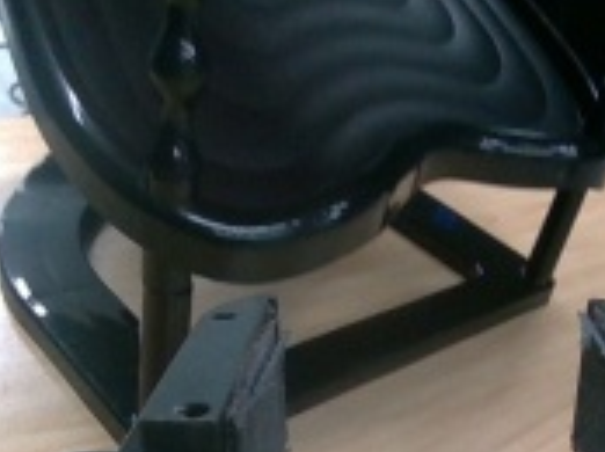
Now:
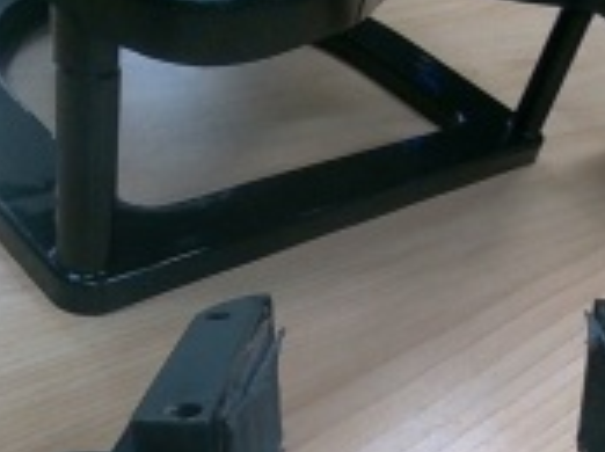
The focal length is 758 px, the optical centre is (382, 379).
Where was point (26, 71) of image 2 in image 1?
[106, 250]
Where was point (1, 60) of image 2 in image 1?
[86, 242]
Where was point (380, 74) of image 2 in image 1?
[407, 230]
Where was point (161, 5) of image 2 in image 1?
[228, 244]
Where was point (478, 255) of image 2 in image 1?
[495, 397]
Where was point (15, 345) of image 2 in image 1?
out of view
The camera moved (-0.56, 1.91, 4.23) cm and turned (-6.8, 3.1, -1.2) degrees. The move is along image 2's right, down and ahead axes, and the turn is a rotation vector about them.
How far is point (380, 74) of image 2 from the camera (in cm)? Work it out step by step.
Same point in image 1: (407, 230)
Lens distortion: small
With the camera's turn undone = (407, 230) rotated by (6.8, -3.1, 1.2) degrees = (370, 134)
Parallax in y = 134 - 74 = 60 px
Pixels from centre = 134 - 379 = -245 px
Depth = (focal length * move down - pixels from centre * move ahead) / parallax = (758 * 1.91 - (-245) * 4.23) / 60 = (1447.78 - (-1036.35)) / 60 = 2484.13 / 60 = 41.4 cm
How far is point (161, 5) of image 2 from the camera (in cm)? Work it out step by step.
Same point in image 1: (228, 244)
Lens distortion: small
With the camera's turn undone = (228, 244) rotated by (6.8, -3.1, 1.2) degrees = (183, 143)
Parallax in y = 143 - 5 = 138 px
Pixels from centre = 143 - 379 = -236 px
Depth = (focal length * move down - pixels from centre * move ahead) / parallax = (758 * 1.91 - (-236) * 4.23) / 138 = (1447.78 - (-998.28)) / 138 = 2446.06 / 138 = 17.7 cm
